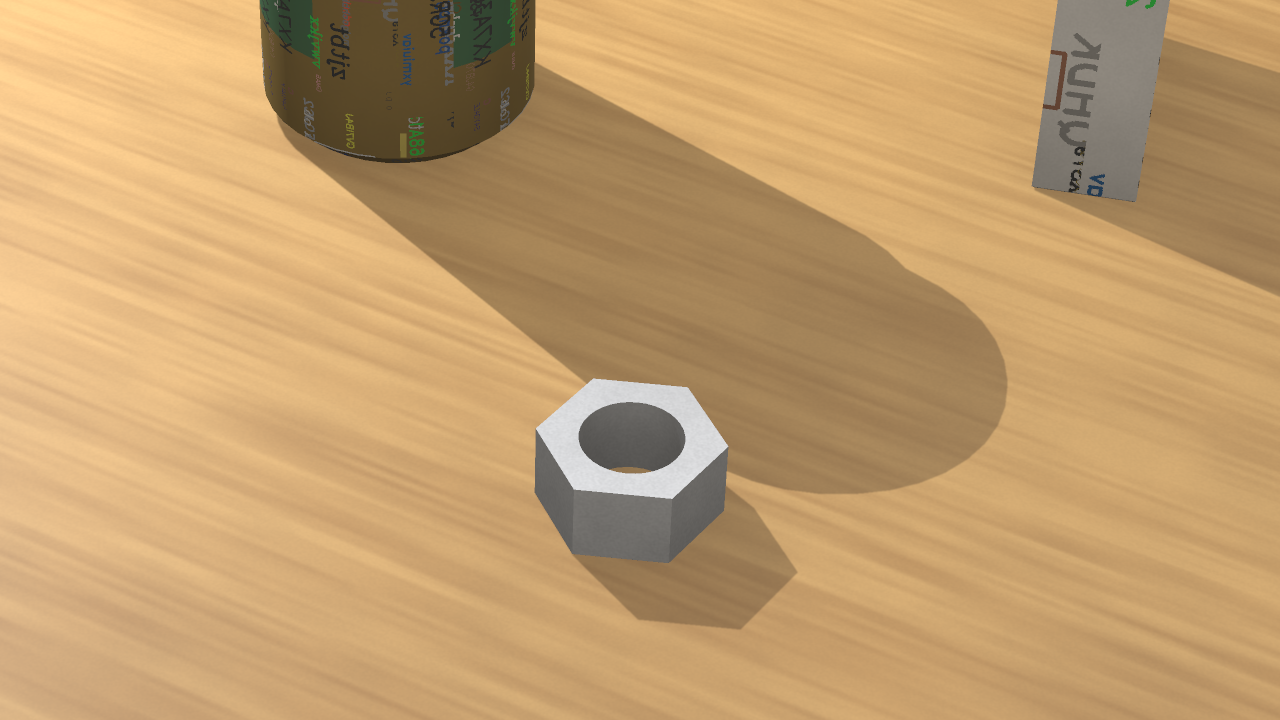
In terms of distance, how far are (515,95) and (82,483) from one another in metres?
0.17

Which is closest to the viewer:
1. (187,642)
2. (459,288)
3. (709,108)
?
(187,642)

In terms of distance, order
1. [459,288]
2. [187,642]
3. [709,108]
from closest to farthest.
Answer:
[187,642] → [459,288] → [709,108]

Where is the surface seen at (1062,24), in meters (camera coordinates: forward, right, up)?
(0.819, 0.107, 0.085)

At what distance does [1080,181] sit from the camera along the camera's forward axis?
84.9 centimetres

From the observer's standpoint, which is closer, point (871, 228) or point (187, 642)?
point (187, 642)

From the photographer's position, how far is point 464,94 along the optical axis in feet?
2.75

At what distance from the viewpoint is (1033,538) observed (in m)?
0.75

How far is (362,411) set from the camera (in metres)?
0.78

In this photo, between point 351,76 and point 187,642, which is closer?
point 187,642

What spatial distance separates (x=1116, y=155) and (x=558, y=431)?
7.31 inches

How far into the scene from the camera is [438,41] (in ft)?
2.70

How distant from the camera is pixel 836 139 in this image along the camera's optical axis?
2.846 ft

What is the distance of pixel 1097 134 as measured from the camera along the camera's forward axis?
0.84 m

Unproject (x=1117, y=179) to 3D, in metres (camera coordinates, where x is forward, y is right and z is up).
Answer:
(0.846, 0.124, 0.047)

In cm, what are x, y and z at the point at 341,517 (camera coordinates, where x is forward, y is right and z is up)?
(75.0, -6.9, -3.6)

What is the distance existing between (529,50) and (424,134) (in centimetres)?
3.8

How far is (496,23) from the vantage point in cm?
83.1

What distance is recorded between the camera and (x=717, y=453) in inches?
29.16

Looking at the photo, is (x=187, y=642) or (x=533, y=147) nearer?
(x=187, y=642)

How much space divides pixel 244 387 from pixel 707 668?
14.3cm

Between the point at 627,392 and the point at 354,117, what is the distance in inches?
5.08

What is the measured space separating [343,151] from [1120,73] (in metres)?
0.20
